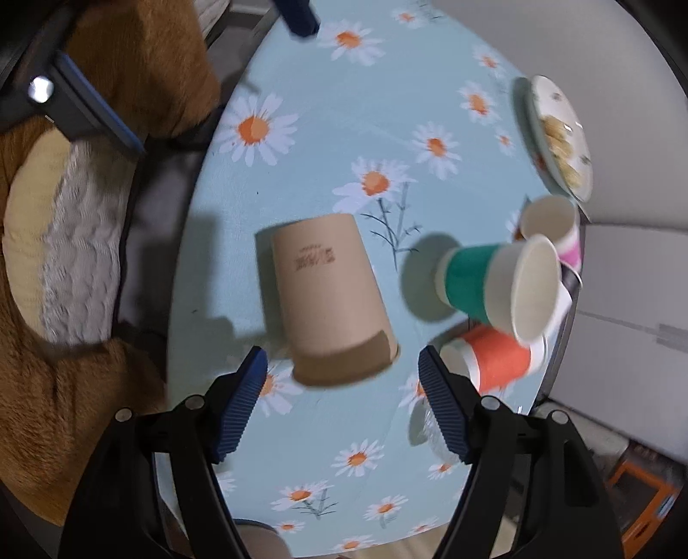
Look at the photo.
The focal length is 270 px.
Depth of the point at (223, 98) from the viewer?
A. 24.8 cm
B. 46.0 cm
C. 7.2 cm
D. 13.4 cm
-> B
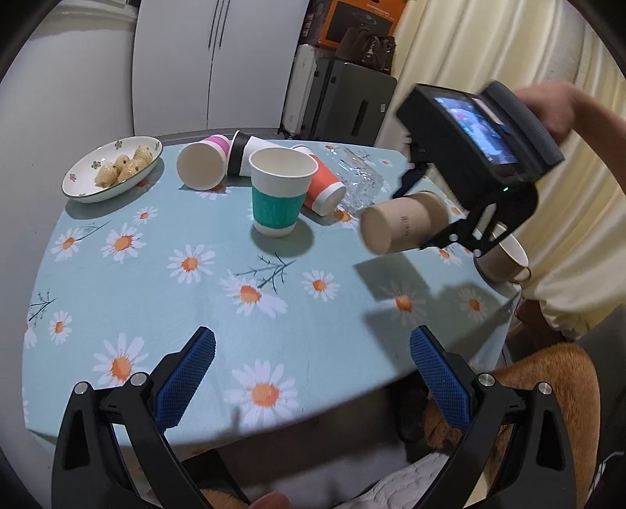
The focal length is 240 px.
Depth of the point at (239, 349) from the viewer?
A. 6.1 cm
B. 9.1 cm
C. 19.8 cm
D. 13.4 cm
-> C
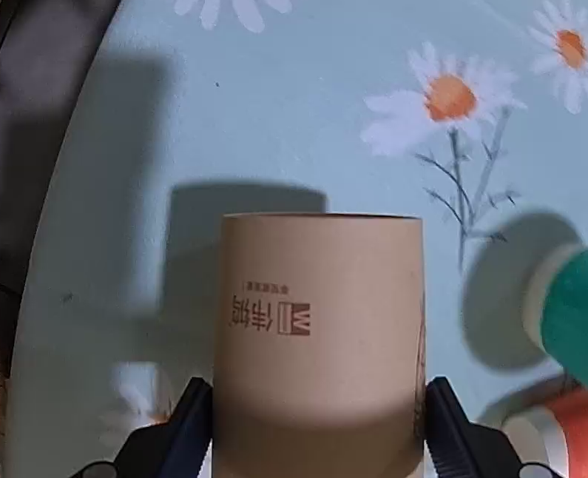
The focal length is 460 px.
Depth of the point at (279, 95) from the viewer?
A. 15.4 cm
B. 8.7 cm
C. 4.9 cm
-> A
